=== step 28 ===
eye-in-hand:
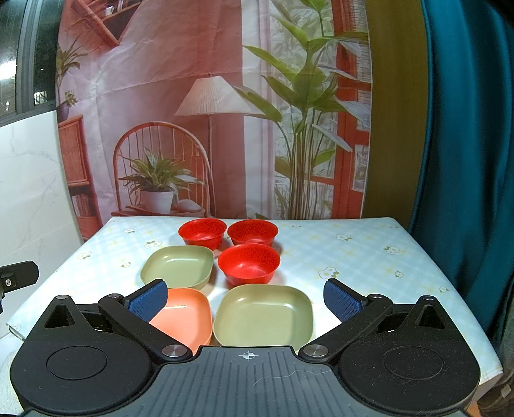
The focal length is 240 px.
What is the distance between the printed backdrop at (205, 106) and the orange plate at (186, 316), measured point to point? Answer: approximately 0.591 meters
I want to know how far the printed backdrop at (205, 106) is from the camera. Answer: approximately 0.663 meters
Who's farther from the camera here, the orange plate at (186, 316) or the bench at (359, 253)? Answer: the bench
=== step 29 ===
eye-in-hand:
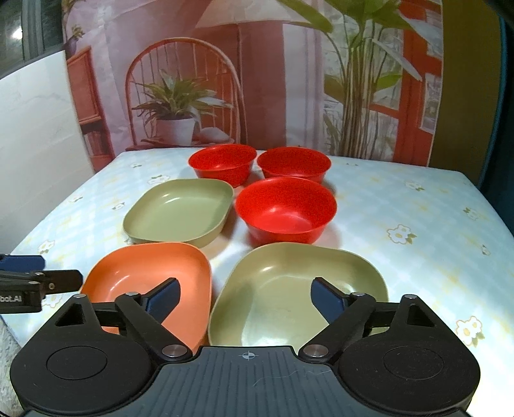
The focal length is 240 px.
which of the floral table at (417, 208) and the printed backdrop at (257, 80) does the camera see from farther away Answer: the printed backdrop
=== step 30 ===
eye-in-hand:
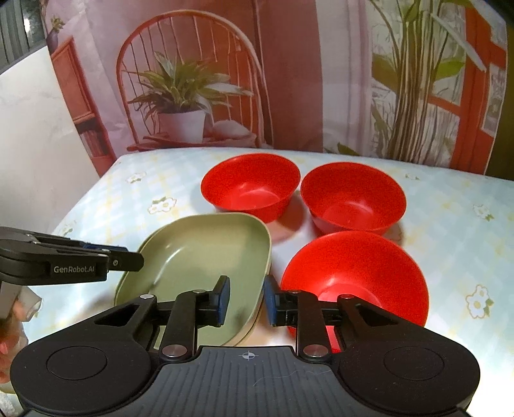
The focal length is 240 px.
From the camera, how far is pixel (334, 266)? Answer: approximately 0.199 meters
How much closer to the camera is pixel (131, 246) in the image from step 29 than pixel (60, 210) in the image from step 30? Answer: 0.579 meters
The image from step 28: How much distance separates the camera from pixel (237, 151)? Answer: approximately 0.718 meters
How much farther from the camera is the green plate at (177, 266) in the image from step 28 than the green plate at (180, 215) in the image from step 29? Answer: 0.157 meters
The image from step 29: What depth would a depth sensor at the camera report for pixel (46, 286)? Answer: approximately 0.136 meters
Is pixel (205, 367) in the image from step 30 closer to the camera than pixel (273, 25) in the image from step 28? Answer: yes
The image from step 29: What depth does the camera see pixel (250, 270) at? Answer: approximately 0.232 meters
